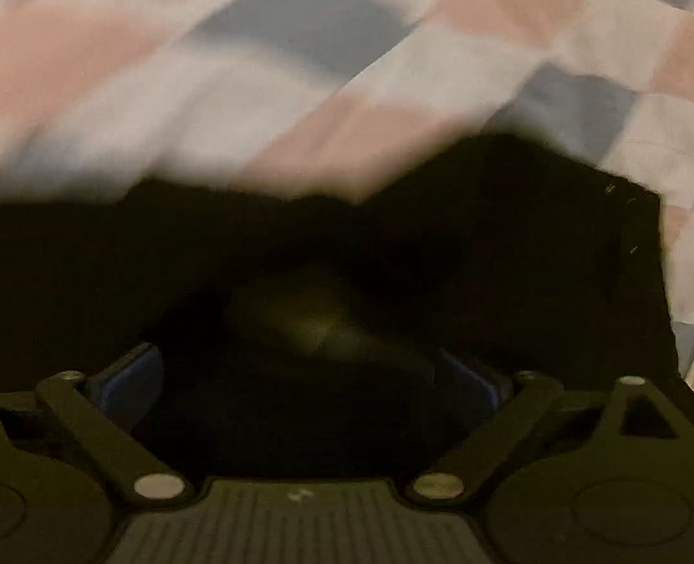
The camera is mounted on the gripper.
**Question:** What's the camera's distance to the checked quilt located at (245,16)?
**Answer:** around 0.32m

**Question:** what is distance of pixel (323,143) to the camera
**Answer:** around 0.32m

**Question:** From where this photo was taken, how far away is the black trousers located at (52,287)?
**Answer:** around 0.23m

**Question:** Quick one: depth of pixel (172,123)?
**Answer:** around 0.29m

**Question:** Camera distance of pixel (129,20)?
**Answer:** around 0.29m

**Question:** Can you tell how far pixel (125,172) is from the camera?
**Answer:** around 0.27m

